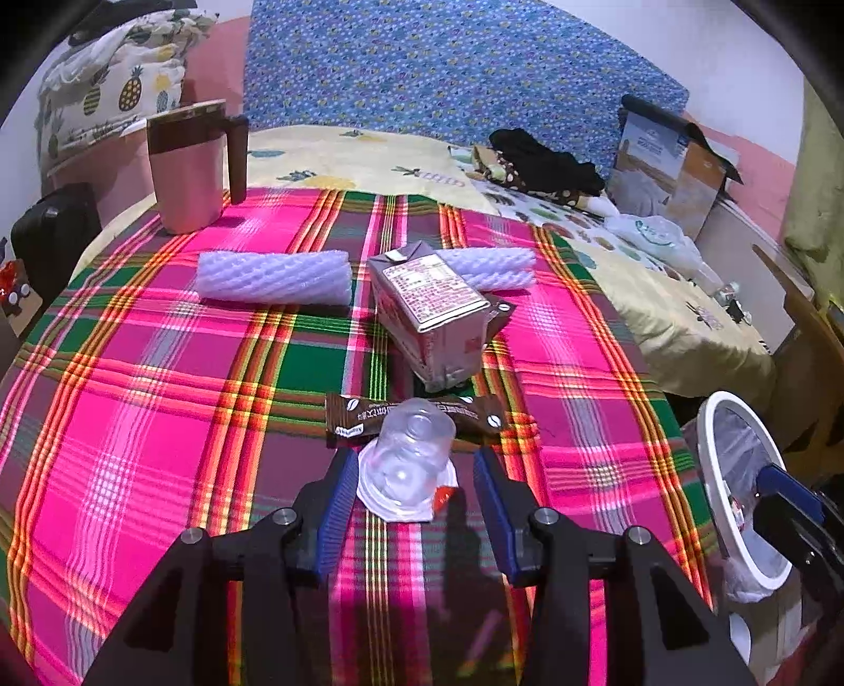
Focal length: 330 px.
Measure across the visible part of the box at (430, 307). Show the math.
Actual size ≈ 8.1 cm
Edge pixels: (392, 250), (475, 373)
Size in the image = √((475 − 392)² + (373 − 250)²) = 148 px
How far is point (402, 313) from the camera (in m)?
0.15
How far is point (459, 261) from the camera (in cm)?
22.9
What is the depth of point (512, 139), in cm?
85.0
